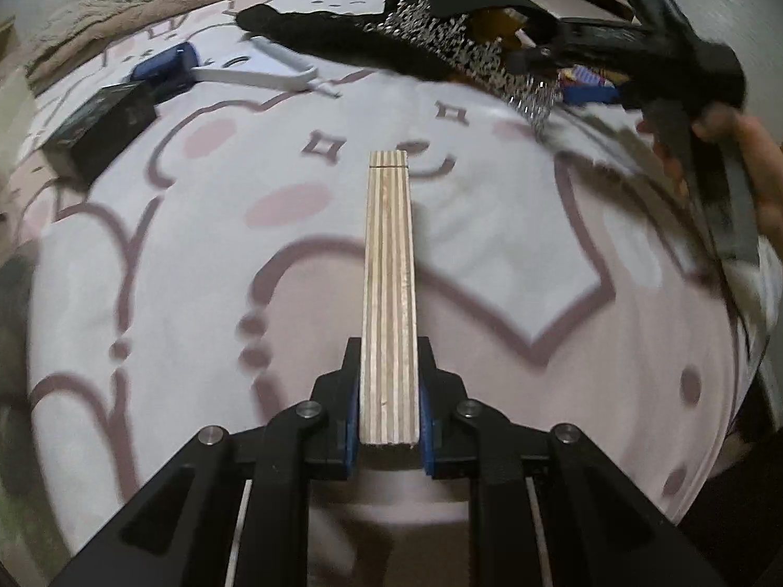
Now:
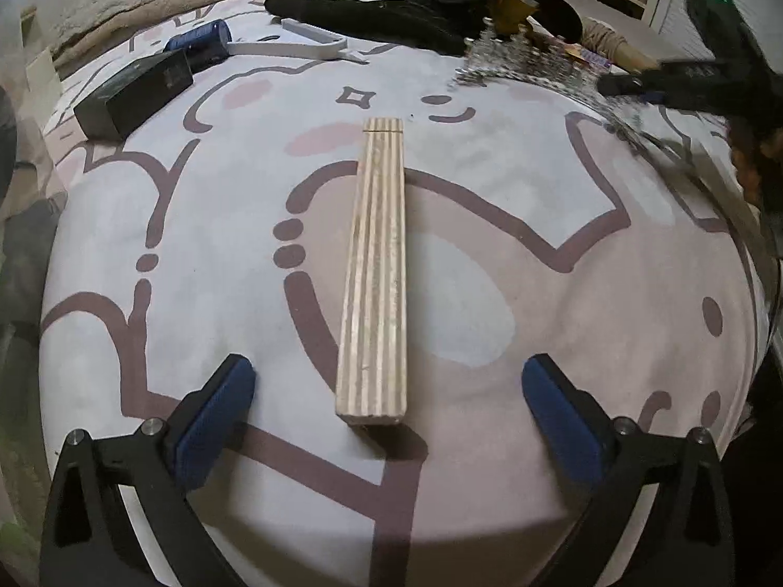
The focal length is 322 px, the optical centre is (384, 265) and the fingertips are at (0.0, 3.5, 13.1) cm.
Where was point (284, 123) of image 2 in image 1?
[248, 181]
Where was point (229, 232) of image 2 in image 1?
[195, 324]
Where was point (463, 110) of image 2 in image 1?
[441, 161]
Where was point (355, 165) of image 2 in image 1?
[322, 240]
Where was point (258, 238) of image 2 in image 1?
[223, 334]
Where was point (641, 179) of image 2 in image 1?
[631, 232]
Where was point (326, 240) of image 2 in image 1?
[293, 338]
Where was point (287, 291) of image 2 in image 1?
[257, 396]
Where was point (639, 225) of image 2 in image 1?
[623, 293]
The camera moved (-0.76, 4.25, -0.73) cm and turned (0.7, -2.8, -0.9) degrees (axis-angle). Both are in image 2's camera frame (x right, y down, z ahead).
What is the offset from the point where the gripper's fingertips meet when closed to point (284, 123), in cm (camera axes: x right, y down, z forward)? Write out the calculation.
In image 1: (248, 181)
Lens distortion: too large to triangulate
Estimated depth ~ 18.4 cm
Right of the camera ~ -6.4 cm
Down from the camera ~ -9.0 cm
From the fingertips = (right, down, depth) - fingertips = (-6.4, -9.0, 18.4) - (0.0, 3.5, 13.1) = (-6.4, -12.5, 5.3) cm
Between the fingers? no
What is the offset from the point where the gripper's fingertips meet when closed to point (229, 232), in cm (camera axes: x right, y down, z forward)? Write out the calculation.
In image 1: (195, 324)
Lens distortion: too large to triangulate
Estimated depth ~ 13.7 cm
Right of the camera ~ -7.2 cm
Down from the camera ~ -1.5 cm
From the fingertips = (right, down, depth) - fingertips = (-7.2, -1.5, 13.7) - (0.0, 3.5, 13.1) = (-7.2, -5.0, 0.6) cm
Between the fingers? no
